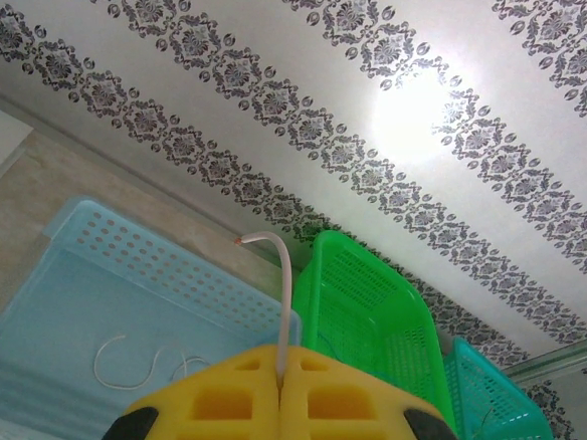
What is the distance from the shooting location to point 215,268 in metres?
0.440

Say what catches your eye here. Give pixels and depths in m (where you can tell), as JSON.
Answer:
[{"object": "thin white cable", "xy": [286, 279]}, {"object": "pale blue basket", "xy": [22, 380], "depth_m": 0.329}]

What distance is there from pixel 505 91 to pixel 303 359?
514 mm

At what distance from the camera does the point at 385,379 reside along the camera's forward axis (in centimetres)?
64.0

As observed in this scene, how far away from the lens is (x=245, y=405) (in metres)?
0.072

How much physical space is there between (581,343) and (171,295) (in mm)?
840

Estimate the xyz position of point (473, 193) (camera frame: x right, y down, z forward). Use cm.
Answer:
(26.6, -3.9, 59.4)

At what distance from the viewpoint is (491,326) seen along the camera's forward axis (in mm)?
818

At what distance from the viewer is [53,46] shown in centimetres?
45.9

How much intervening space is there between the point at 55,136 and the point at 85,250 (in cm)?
20.1

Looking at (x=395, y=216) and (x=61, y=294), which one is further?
(x=395, y=216)

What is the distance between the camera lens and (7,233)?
1.282 ft

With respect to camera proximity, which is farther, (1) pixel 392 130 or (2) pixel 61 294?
(1) pixel 392 130

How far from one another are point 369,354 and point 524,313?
34.7 cm

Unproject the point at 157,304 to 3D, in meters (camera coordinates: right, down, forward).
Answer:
(-0.160, 0.100, 0.457)

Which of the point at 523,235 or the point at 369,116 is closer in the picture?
the point at 369,116

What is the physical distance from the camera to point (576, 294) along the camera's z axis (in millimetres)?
736

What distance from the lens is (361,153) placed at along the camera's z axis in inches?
21.76
